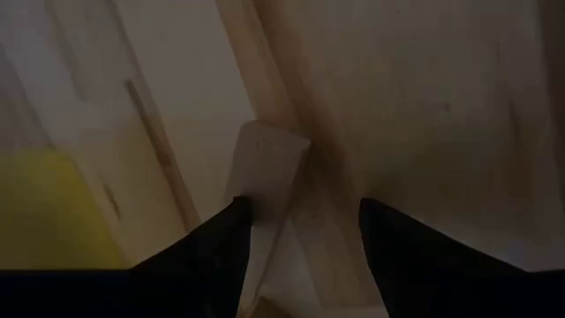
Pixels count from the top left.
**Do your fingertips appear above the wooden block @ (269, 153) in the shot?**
No.

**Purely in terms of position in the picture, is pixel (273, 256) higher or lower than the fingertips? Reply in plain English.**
In the picture, pixel (273, 256) appears lower than the fingertips.

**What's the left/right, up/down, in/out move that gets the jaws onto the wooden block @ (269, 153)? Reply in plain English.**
To bring the fingertips to the wooden block @ (269, 153), the gripper must move 16 mm to the left, 21 mm up and 8 mm forward.

